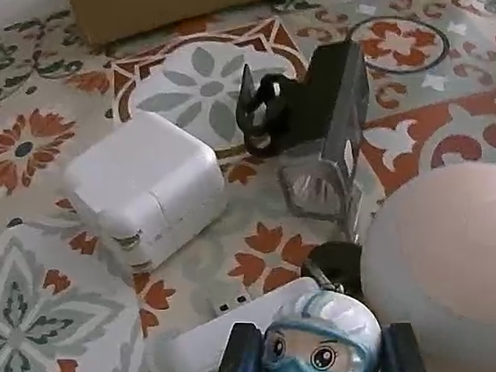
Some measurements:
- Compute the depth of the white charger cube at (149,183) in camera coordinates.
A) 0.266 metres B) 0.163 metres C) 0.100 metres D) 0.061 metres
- B
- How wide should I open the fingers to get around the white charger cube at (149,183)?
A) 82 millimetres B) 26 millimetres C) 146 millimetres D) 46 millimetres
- D
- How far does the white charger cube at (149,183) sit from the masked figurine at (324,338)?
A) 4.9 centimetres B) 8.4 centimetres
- B
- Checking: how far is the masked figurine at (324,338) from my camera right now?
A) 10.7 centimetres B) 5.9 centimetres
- A
